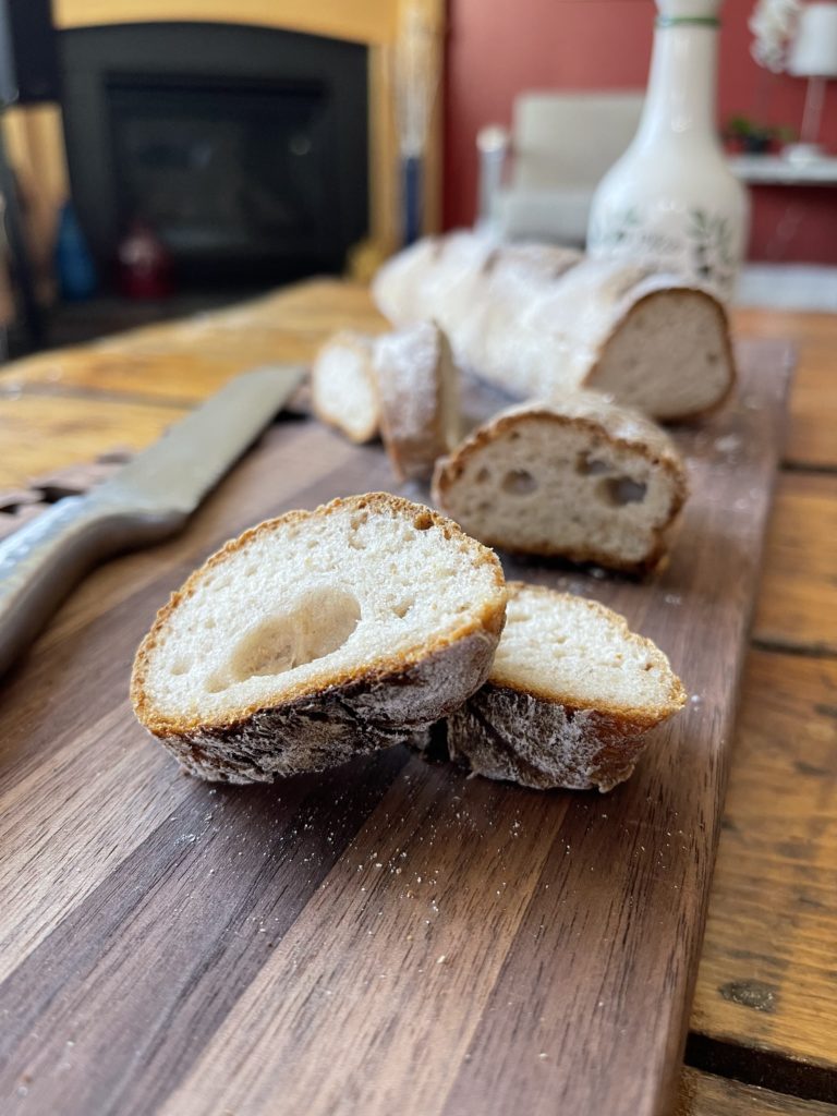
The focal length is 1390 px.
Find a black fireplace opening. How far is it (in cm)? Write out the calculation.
Location: (219, 147)
Edge pixels: (62, 98), (366, 192)
Apparent size = sqrt((366 - 62)^2 + (192 - 98)^2) = 318 px
Real size: about 85.0 cm
Distance = focal length * real size / apparent size = 1390 * 85.0 / 318 = 371.5 cm
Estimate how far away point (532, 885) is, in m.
0.659
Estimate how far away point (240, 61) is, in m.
3.619
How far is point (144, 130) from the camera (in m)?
3.528
